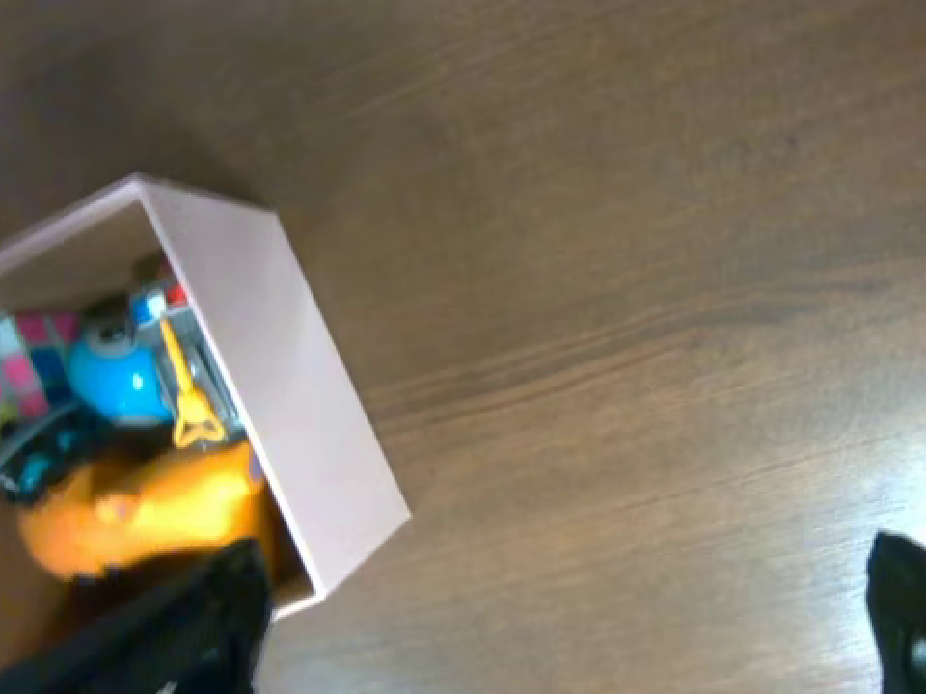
Prompt: Compute the distance from the fingertips to the yellow toy near (126, 513).
Response: Around 291 millimeters, I'd say.

Prompt: Compute the distance from the fingertips to the colourful cube.
Response: Around 348 millimeters, I'd say.

